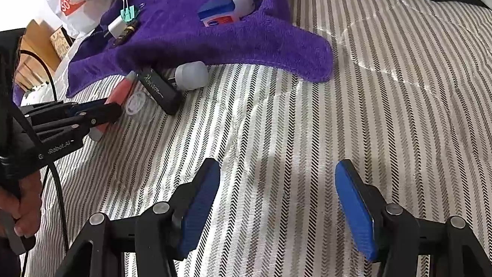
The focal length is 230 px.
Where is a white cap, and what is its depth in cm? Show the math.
Location: (190, 76)
Endpoints: (189, 63), (194, 89)
Apparent size = √((194 - 189)² + (89 - 63)²) = 26 px
Physical size ≈ 2.1 cm
Distance from the camera = focal length · physical size / apparent size = 230 · 2.1 / 26 = 18.6 cm
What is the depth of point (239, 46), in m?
0.18
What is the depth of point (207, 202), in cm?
9.2
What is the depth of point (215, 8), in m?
0.19
